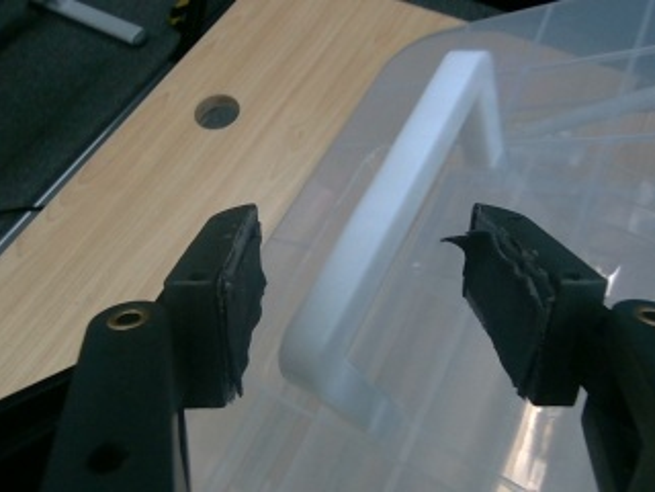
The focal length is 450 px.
Q: which of the spot at (279, 138) and the spot at (13, 31) does the camera see from farther away
A: The spot at (13, 31).
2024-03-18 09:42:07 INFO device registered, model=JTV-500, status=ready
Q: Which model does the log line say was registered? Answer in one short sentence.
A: The registered model is JTV-500.
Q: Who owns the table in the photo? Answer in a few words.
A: Can't tell from the photo
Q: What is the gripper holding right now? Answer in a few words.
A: Nothing, its jaws are open
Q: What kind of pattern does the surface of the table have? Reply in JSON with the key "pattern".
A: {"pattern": "wood grain"}
Q: Tell me how far into the scene the wooden tabletop at (105, 193) sits, measured from the camera. [cm] A rough figure will do.
A: About 44 cm.
Q: Tell me whether the spot at (170, 259) is closer to the camera than the spot at (103, 121). Return a boolean.
A: True
